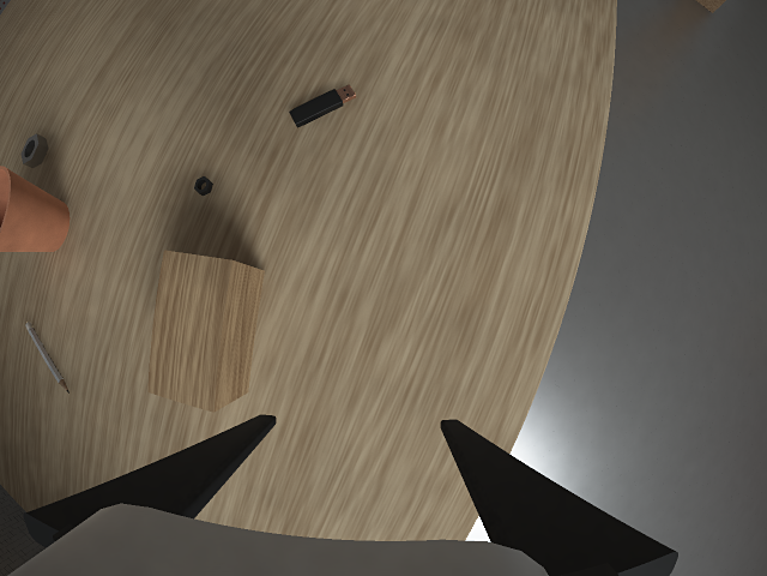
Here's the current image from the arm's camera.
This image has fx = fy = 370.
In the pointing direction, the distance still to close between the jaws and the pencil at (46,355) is 4.4 inches.
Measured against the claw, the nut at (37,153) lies left.
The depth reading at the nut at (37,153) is 10.1 inches.
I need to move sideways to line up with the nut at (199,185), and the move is 5.3 inches to the left.
